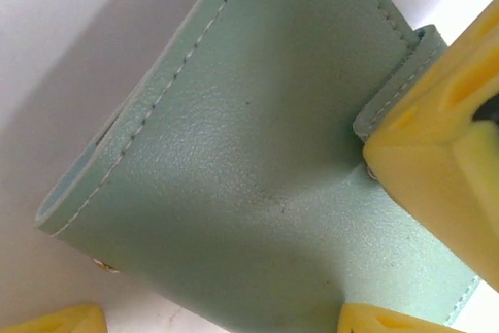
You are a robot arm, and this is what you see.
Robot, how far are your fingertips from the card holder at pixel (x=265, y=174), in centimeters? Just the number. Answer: 3.9
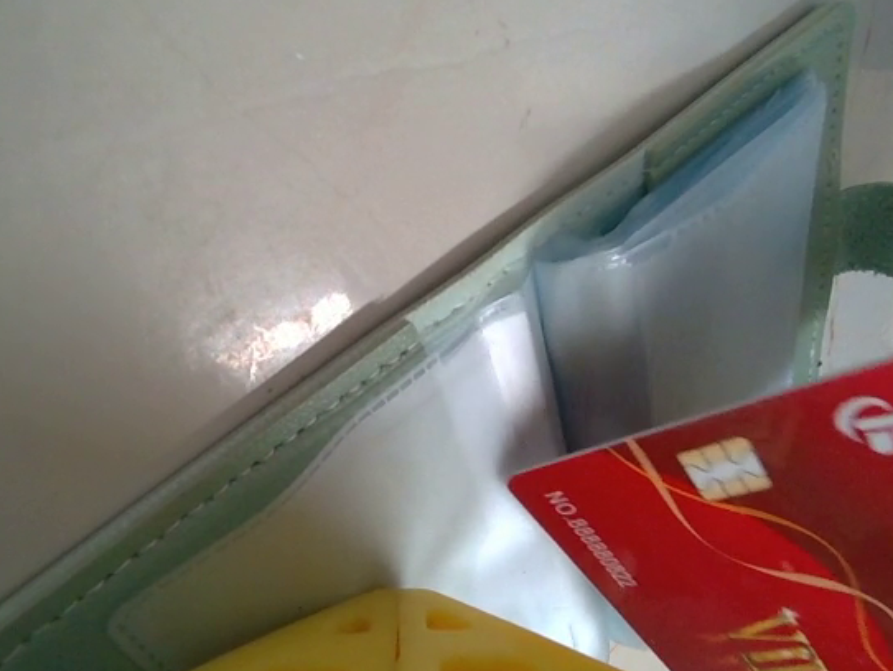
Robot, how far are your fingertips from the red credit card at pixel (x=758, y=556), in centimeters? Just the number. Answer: 5.1
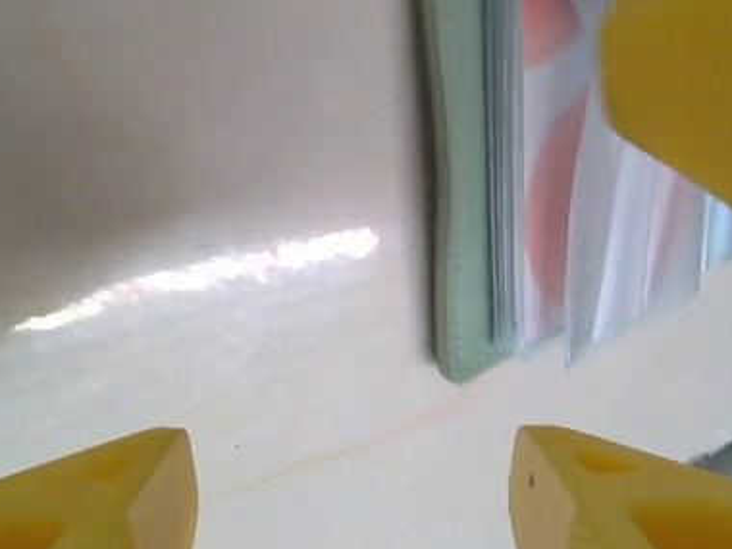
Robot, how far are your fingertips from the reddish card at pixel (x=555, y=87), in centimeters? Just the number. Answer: 9.2
